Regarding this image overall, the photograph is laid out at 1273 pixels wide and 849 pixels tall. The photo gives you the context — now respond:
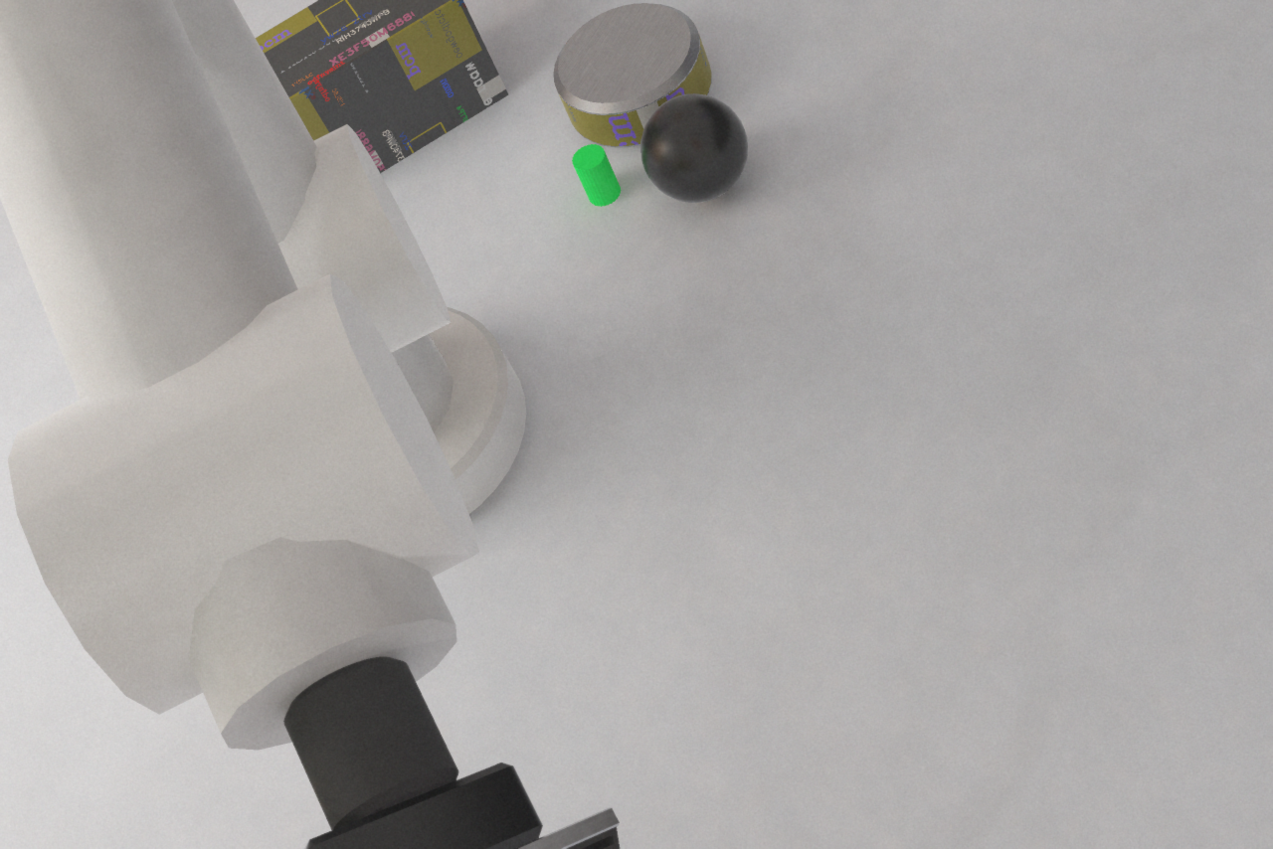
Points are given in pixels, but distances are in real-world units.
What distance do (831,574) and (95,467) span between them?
0.37 meters

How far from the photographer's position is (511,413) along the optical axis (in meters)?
0.86

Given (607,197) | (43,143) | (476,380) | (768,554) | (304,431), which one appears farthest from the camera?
(607,197)

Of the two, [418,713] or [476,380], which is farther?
[476,380]

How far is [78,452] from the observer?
0.51 meters

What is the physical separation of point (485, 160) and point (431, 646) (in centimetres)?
51.5

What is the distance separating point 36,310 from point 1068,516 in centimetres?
62.2

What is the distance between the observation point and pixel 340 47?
0.96 meters

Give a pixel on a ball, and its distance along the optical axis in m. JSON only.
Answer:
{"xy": [694, 148], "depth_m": 0.886}

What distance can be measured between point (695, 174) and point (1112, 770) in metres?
0.37

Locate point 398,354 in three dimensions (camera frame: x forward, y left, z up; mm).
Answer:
(806, 111, 33)

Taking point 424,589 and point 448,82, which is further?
point 448,82

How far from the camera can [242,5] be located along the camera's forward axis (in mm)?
1150

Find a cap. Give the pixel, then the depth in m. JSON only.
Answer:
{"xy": [596, 175], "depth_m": 0.930}

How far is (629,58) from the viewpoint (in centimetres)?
95.9

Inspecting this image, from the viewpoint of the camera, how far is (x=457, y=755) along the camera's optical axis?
78.1cm

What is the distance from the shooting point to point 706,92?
0.97 m

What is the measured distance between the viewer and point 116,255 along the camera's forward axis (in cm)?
52.7

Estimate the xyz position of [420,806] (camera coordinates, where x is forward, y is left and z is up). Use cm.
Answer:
(49.8, 6.2, -11.0)
